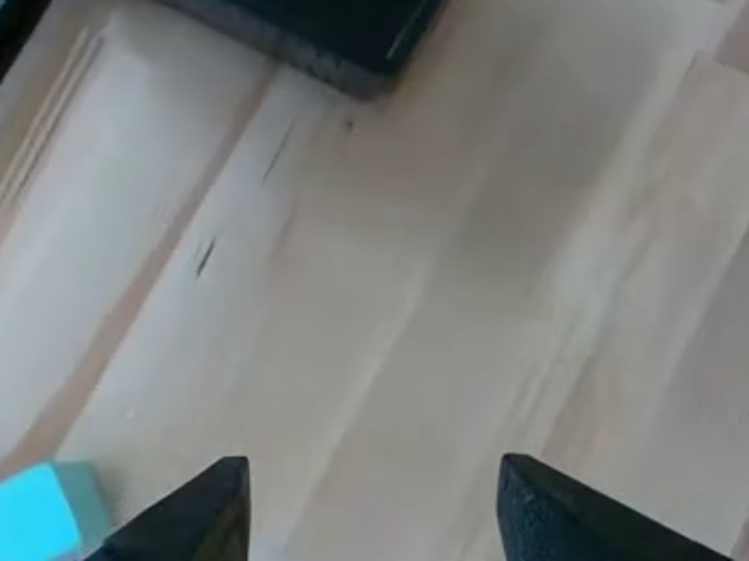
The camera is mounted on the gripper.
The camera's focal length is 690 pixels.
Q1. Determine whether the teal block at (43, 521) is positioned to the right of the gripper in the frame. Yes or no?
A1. no

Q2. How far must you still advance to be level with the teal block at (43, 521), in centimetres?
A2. approx. 9.4 centimetres

